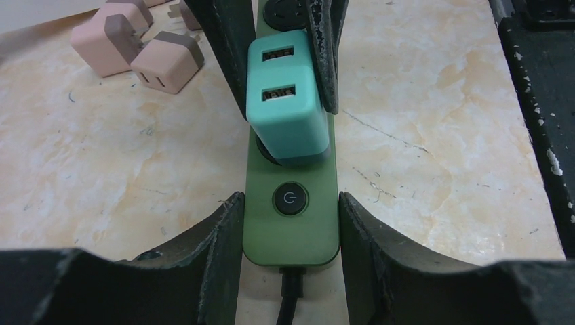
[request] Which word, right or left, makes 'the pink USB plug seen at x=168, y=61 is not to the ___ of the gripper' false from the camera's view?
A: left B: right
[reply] A
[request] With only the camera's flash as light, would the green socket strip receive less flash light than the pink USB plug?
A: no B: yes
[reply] A
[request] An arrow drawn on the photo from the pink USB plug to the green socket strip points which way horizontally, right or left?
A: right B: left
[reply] A
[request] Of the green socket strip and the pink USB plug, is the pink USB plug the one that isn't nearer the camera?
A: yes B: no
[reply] A
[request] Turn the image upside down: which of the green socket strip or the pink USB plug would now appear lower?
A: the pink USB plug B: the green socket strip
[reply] A
